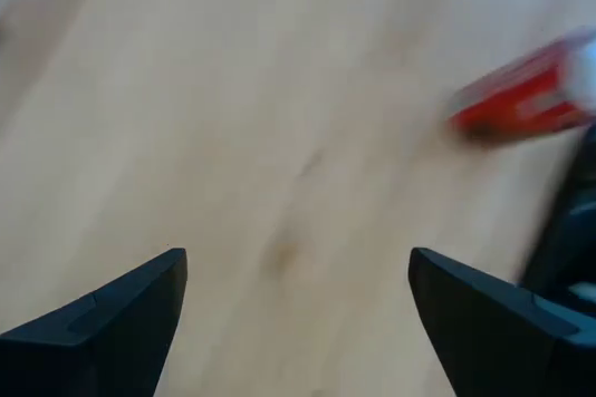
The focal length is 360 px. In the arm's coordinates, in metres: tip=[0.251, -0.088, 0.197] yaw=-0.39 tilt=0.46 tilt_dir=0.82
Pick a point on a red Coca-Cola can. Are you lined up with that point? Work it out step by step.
Red Coca-Cola can: pixel (546, 95)
Spot straight below the gripper: (233, 240)
Gap right in the image: about 0.204 m
Gap up in the image: about 0.100 m
Image right, in the arm's axes = (cos(yaw), sin(yaw)) = (cos(-0.39), sin(-0.39)) = (0.925, -0.380)
Image up, in the arm's axes = (-sin(yaw), cos(yaw)) = (0.380, 0.925)
Move = gap right * image right + gap up * image up = 0.204 * (0.925, -0.380) + 0.100 * (0.380, 0.925) = (0.227, 0.015) m
New position = tip + move = (0.251, -0.088) + (0.227, 0.015) = (0.478, -0.073) m
Distance to move = sqrt(0.227^2 + 0.015^2) = 0.227 m
Lined up (within 0.02 m)? 0.227 >= 0.02, so no
